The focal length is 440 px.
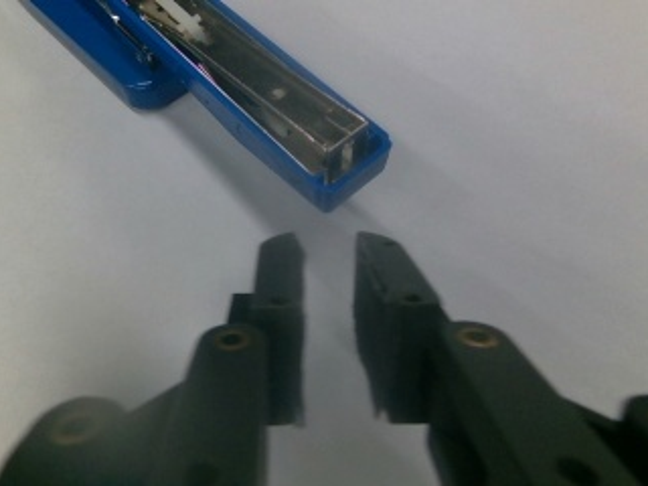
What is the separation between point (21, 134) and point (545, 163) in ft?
0.600

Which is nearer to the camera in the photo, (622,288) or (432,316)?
(432,316)

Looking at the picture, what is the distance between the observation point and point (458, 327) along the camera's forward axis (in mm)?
72

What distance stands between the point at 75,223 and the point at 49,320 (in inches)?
1.27

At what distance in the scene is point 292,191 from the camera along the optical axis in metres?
0.144

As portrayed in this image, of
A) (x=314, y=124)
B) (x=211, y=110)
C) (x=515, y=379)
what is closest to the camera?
(x=515, y=379)

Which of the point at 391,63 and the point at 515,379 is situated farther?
the point at 391,63

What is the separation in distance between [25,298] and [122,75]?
8.2 centimetres

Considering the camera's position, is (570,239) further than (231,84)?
Yes

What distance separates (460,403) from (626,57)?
6.64 inches

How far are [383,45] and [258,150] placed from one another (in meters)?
0.082

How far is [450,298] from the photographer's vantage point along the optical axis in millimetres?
131

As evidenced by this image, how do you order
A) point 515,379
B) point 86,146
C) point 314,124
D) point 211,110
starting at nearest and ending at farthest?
point 515,379, point 314,124, point 211,110, point 86,146

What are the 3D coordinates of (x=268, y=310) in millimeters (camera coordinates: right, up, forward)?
(-10, -12, 75)

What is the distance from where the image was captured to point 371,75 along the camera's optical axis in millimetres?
164

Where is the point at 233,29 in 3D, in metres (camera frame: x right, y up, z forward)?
(-0.026, 0.063, 0.126)

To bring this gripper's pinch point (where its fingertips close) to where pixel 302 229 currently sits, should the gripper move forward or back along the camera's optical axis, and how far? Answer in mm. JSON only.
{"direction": "forward", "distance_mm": 26}

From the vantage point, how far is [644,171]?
151 millimetres

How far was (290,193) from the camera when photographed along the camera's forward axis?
0.470 feet

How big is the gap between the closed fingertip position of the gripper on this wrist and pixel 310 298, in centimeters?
2.0

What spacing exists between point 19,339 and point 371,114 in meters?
0.134

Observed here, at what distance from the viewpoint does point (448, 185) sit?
0.480ft

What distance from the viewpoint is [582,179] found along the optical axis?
149 mm

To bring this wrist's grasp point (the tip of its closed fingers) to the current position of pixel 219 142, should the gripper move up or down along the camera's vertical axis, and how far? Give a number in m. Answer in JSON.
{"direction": "up", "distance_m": 0.041}

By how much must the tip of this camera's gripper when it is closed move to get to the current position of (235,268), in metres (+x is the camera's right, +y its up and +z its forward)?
(-0.026, -0.001, 0.020)

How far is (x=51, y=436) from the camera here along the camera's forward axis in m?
0.053

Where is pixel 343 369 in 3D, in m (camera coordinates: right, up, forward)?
(0.005, -0.035, 0.122)
